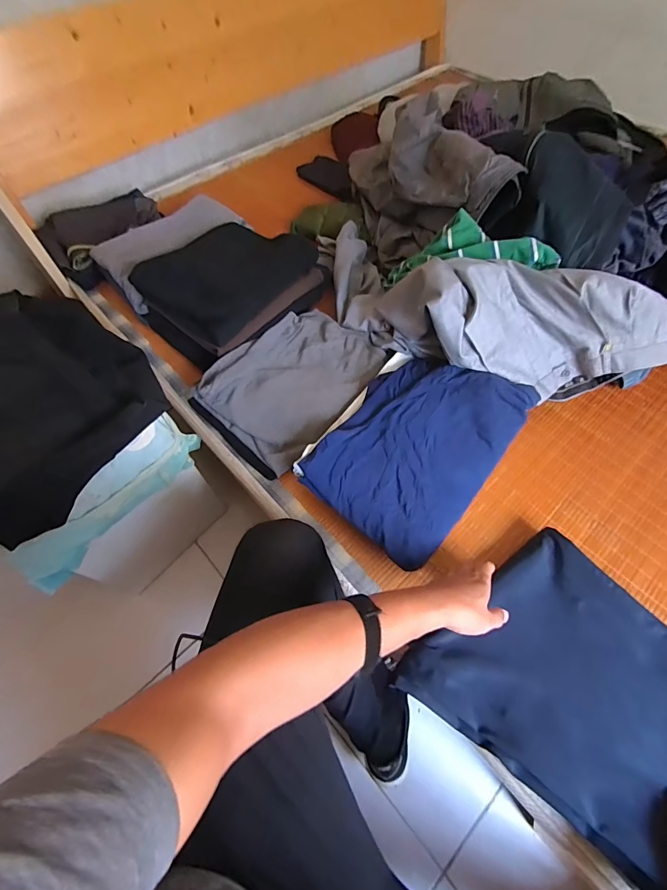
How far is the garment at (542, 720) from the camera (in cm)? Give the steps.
Endpoints: (399, 660), (666, 883)
Physical span ≈ 43.6 cm
Span in the image = √((666 − 399)² + (883 − 660)²) = 348 px
Focal length ≈ 390 px
Depth = focal length × physical span / span in the image = 390 × 43.6 / 348 = 48.9 cm
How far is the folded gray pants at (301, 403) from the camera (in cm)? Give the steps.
Endpoints: (358, 330), (240, 457)
Physical span ≈ 34.5 cm
Span in the image = √((358 − 240)² + (457 − 330)²) = 173 px
Depth = focal length × physical span / span in the image = 390 × 34.5 / 173 = 77.8 cm
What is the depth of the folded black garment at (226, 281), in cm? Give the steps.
Endpoints: (173, 325), (306, 237)
Physical span ≈ 35.0 cm
Span in the image = √((306 − 173)² + (325 − 237)²) = 159 px
Depth = focal length × physical span / span in the image = 390 × 35.0 / 159 = 85.8 cm
